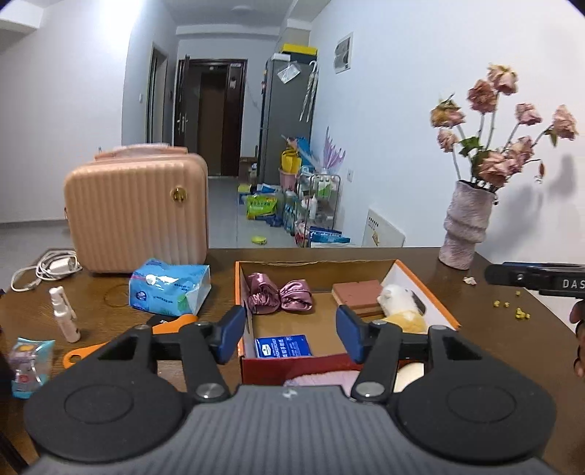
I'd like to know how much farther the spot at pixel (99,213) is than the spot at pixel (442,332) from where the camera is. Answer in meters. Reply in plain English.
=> 0.342 metres farther.
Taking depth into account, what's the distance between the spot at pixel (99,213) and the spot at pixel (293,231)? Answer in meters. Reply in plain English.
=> Roughly 2.146 metres in a straight line.
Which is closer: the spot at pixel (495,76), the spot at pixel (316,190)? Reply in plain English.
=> The closer one is the spot at pixel (495,76).
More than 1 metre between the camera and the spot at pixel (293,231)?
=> Yes
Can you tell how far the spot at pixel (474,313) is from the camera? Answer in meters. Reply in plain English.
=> I'd estimate 0.497 metres.
